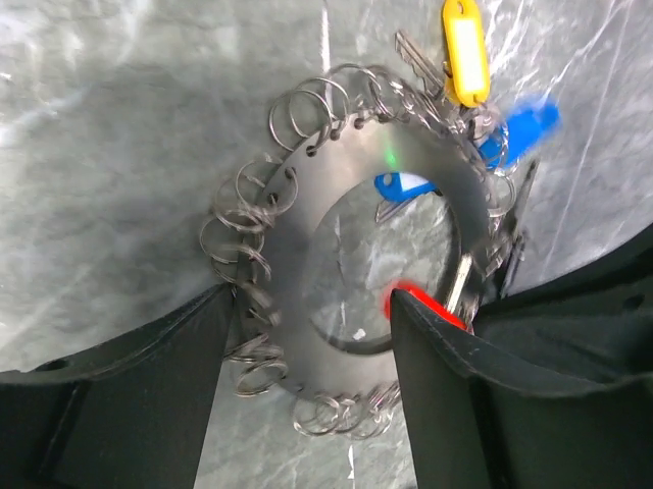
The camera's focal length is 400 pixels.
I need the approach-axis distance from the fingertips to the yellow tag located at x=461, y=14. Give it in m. 0.107 m.
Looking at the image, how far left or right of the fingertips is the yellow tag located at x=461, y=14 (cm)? Right by 6.4 cm.
